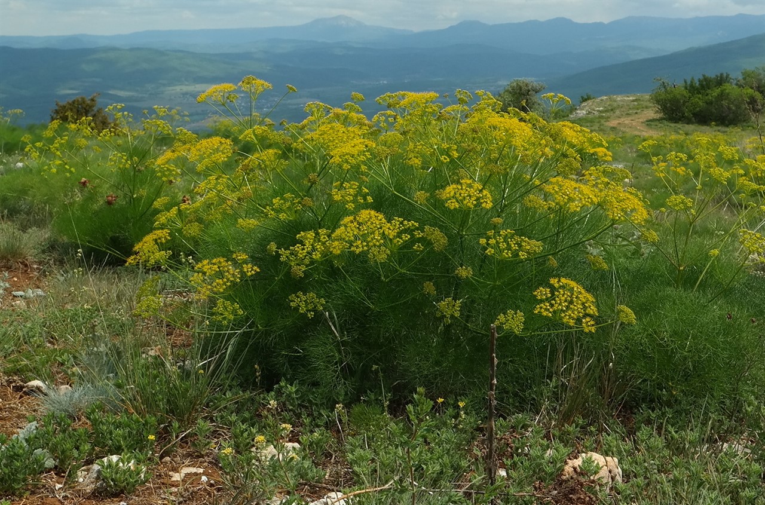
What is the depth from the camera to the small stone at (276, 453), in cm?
320.7
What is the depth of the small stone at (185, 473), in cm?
320.7
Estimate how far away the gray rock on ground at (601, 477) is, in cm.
312.1
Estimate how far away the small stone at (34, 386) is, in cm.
412.5
